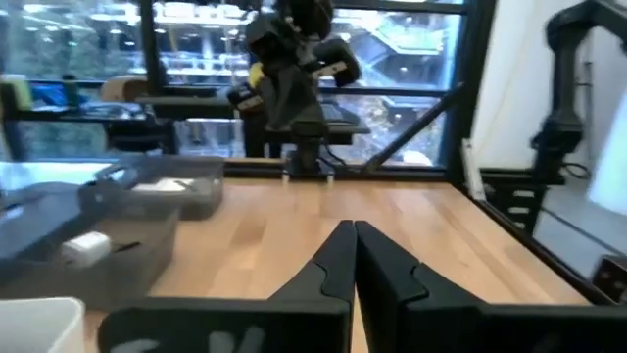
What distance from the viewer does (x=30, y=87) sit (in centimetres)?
207.6

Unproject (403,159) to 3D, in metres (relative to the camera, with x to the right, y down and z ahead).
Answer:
(0.218, -0.052, 0.799)

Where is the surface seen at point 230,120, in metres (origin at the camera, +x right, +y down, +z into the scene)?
(-0.294, -0.205, 1.087)

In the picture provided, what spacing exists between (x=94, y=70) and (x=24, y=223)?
3.509 metres

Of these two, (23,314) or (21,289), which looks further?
(21,289)

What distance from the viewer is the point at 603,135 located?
2.550 metres

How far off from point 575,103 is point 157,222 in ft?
2.914

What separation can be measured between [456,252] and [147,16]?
1163 millimetres

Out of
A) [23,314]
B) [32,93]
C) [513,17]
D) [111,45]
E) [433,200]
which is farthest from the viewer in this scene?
[111,45]

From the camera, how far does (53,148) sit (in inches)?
128.05

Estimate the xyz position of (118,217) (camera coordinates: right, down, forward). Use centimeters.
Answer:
(-32.3, 6.0, 51.2)

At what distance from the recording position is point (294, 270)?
0.423m

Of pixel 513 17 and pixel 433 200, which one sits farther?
pixel 513 17

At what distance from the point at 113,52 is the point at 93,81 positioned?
0.363 metres

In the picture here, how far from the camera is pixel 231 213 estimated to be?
22.90 inches

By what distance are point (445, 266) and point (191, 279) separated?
1.126ft

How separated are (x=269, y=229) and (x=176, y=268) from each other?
0.516 feet

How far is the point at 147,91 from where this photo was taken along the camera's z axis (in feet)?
3.708

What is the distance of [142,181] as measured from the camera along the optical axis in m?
0.652

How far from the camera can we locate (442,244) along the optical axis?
1.651ft

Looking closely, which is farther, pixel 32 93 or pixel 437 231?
pixel 32 93

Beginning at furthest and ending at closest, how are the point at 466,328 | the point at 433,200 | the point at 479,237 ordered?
the point at 433,200 > the point at 479,237 > the point at 466,328

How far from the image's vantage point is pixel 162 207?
517 millimetres
